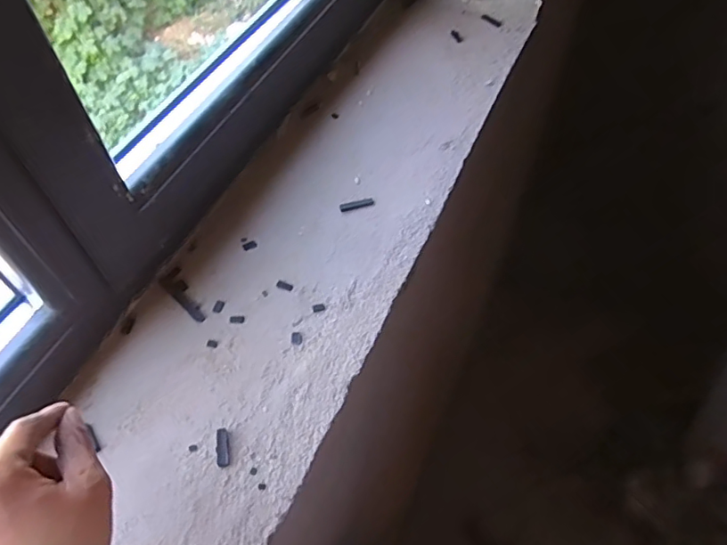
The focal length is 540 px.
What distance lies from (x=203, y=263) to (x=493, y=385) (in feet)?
6.459

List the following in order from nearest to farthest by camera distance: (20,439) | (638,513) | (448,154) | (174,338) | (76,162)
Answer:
1. (20,439)
2. (76,162)
3. (174,338)
4. (448,154)
5. (638,513)

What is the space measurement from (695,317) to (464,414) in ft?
3.223

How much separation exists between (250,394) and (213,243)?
18.5 centimetres

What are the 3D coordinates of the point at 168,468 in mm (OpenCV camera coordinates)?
(-160, 161, 444)

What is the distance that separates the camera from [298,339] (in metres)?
0.513

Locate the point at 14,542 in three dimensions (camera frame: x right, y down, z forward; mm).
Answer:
(-183, 142, 284)

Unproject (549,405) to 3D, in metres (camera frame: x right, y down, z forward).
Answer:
(0.780, 0.560, 2.276)

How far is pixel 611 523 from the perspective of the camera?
217.9 centimetres

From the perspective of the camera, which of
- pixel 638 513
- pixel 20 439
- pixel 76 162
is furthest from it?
pixel 638 513

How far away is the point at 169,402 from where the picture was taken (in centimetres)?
47.8

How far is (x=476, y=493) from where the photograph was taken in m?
2.295

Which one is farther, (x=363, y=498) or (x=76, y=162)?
(x=363, y=498)

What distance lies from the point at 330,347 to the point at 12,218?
272 mm

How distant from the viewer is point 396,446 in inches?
91.63

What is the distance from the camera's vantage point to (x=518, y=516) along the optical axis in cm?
225.8

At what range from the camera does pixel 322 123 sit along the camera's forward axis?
27.56 inches

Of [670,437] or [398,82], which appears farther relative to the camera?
[670,437]

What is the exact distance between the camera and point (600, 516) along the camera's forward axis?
2.190 metres

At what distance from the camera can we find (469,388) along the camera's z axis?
7.713ft

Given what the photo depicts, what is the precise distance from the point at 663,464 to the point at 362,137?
2.277 metres

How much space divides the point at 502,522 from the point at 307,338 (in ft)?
6.885

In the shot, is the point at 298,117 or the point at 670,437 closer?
the point at 298,117
